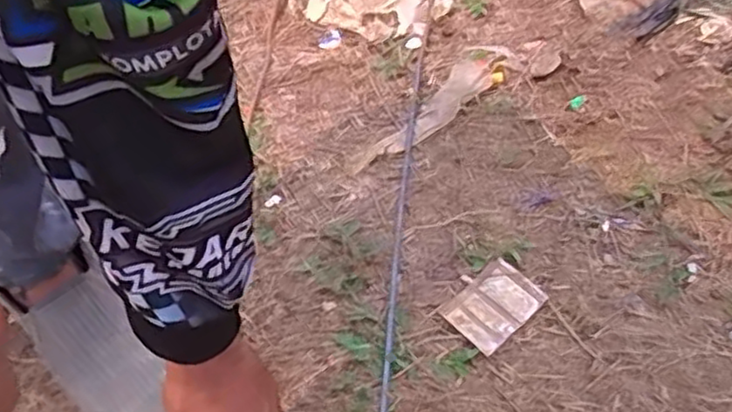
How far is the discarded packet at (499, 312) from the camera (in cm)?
61.6
